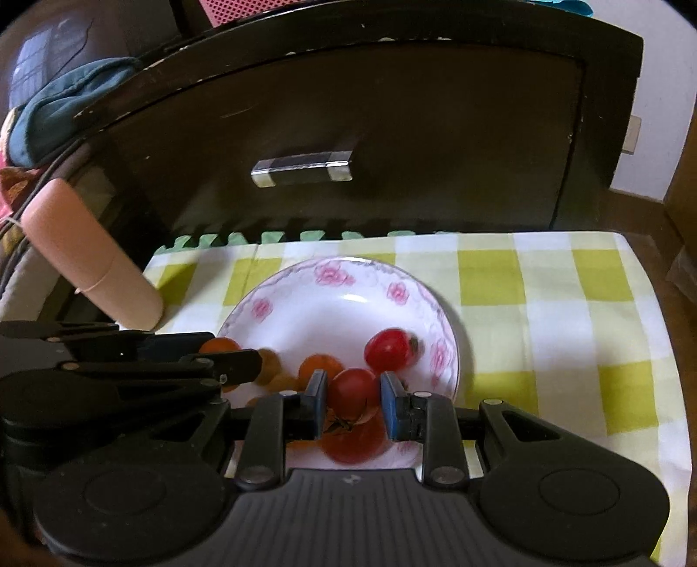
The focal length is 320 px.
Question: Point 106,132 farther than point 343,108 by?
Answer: ~3.2 cm.

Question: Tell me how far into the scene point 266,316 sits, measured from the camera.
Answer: ~26.4 cm.

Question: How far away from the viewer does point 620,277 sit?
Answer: ~21.8 cm.

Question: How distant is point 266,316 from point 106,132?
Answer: ~28.5 cm.

